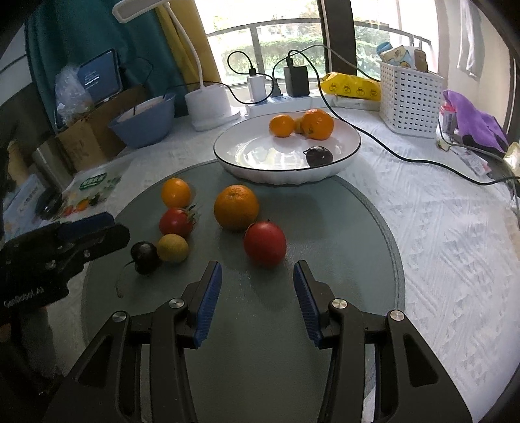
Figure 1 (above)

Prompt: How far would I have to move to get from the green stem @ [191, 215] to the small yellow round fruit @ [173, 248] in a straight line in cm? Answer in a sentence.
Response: The distance of the green stem @ [191, 215] from the small yellow round fruit @ [173, 248] is about 3.8 cm.

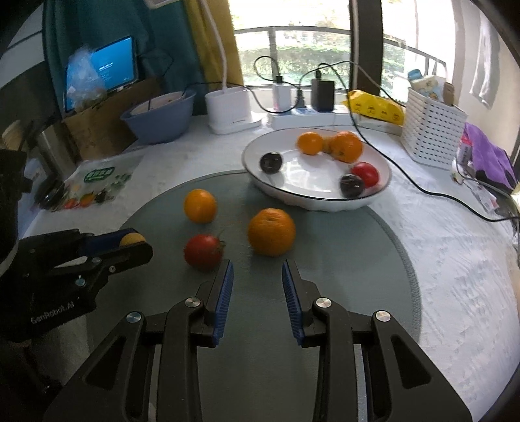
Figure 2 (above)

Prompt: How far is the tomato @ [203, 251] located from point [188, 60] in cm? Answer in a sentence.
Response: The actual distance between the tomato @ [203, 251] and point [188, 60] is close to 43.5 cm.

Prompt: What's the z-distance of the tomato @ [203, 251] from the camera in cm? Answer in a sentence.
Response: The tomato @ [203, 251] sits 15.2 cm from the camera.

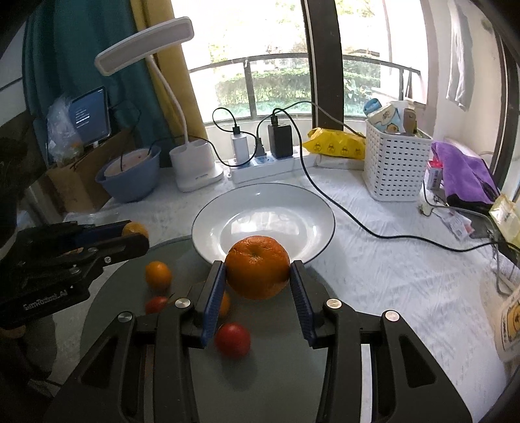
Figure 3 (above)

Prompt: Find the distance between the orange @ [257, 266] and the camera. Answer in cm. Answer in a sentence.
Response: The distance between the lens and the orange @ [257, 266] is 11.3 cm.

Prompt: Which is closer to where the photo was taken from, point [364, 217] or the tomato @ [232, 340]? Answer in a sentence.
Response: Checking point [364, 217] against the tomato @ [232, 340], the one with less depth is the tomato @ [232, 340].

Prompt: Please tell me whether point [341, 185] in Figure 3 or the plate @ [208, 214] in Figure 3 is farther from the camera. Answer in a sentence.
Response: Between the plate @ [208, 214] in Figure 3 and point [341, 185] in Figure 3, the one that lies farther from the camera is point [341, 185] in Figure 3.

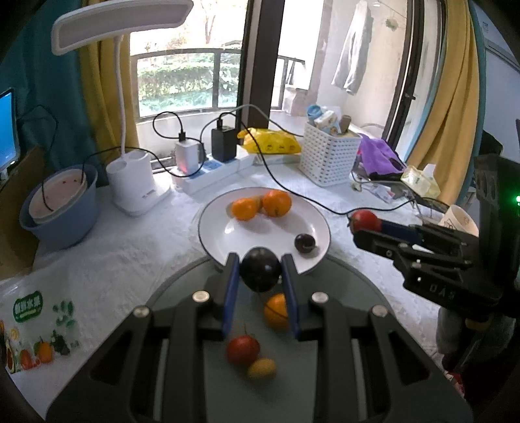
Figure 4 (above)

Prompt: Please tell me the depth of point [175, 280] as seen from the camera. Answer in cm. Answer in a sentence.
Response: The image puts point [175, 280] at a depth of 21.4 cm.

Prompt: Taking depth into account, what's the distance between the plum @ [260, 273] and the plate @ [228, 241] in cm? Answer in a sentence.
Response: The 3D distance between the plum @ [260, 273] and the plate @ [228, 241] comes to 16.2 cm.

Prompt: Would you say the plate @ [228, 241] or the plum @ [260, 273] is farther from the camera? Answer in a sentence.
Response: In this photo, of the plate @ [228, 241] and the plum @ [260, 273], the more distant one is the plate.

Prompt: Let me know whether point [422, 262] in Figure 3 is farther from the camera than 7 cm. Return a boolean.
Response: True

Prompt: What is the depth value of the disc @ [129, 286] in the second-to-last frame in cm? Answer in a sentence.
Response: The range from the camera to the disc @ [129, 286] in the second-to-last frame is 21.3 cm.

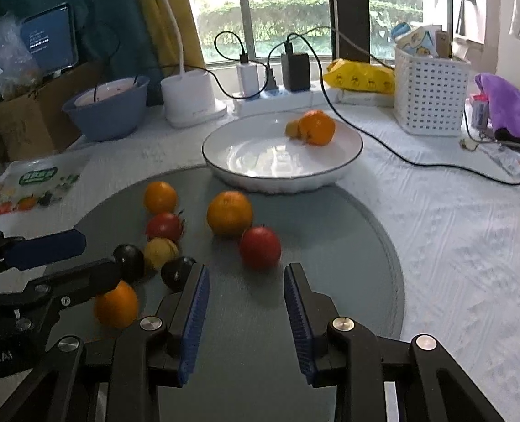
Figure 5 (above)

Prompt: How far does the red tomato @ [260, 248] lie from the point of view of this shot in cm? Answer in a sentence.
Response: The image puts the red tomato @ [260, 248] at a depth of 19.5 cm.

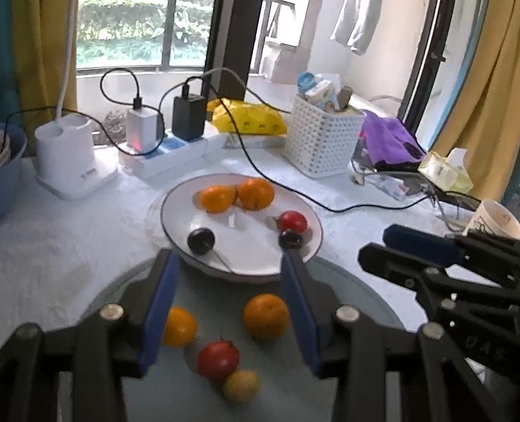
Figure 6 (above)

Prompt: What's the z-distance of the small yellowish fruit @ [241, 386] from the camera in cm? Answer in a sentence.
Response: The z-distance from the camera to the small yellowish fruit @ [241, 386] is 18.0 cm.

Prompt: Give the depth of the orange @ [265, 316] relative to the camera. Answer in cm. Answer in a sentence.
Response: In this image, the depth of the orange @ [265, 316] is roughly 22.5 cm.

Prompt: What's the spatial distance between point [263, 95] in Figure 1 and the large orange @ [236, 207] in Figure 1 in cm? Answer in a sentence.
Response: Between point [263, 95] in Figure 1 and the large orange @ [236, 207] in Figure 1, the distance is 29.9 cm.

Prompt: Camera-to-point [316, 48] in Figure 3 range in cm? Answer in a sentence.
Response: Point [316, 48] in Figure 3 lies at roughly 32.2 cm from the camera.

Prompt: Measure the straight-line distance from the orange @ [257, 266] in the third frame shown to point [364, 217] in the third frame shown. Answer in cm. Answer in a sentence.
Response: The 3D distance between the orange @ [257, 266] in the third frame shown and point [364, 217] in the third frame shown comes to 22.0 cm.

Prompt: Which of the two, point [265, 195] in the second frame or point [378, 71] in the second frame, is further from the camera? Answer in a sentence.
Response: Out of point [265, 195] in the second frame and point [378, 71] in the second frame, the one further from the camera is point [378, 71] in the second frame.

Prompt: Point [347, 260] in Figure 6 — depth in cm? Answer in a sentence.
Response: Looking through the camera, point [347, 260] in Figure 6 is about 34.2 cm away.

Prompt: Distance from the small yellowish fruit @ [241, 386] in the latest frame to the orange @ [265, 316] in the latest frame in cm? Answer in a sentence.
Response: The 3D distance between the orange @ [265, 316] in the latest frame and the small yellowish fruit @ [241, 386] in the latest frame comes to 6.2 cm.

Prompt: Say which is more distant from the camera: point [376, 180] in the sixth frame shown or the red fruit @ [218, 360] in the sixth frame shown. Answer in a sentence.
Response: Comparing the red fruit @ [218, 360] in the sixth frame shown and point [376, 180] in the sixth frame shown, the more distant object is point [376, 180] in the sixth frame shown.

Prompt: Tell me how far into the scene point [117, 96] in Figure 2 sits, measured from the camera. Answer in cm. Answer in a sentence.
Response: Looking through the camera, point [117, 96] in Figure 2 is about 29.9 cm away.

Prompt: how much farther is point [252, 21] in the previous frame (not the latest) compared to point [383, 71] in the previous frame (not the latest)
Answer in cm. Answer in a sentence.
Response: The extra depth of point [252, 21] in the previous frame (not the latest) over point [383, 71] in the previous frame (not the latest) is 126.5 cm.

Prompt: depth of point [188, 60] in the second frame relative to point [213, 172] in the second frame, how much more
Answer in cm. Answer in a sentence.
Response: Relative to point [213, 172] in the second frame, point [188, 60] in the second frame is further back by 7.2 cm.

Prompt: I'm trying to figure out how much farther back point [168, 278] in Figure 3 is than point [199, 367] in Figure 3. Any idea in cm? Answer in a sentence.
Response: The difference in camera distance, point [168, 278] in Figure 3 minus point [199, 367] in Figure 3, is 6.7 cm.

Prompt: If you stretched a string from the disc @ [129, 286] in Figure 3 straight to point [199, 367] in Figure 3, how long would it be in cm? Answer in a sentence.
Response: Measured in 3D, the distance from the disc @ [129, 286] in Figure 3 to point [199, 367] in Figure 3 is 14.6 cm.

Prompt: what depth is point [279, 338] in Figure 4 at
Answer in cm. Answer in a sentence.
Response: Measured from the camera, point [279, 338] in Figure 4 is 17.5 cm away.

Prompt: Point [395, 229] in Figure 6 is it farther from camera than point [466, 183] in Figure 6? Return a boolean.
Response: False

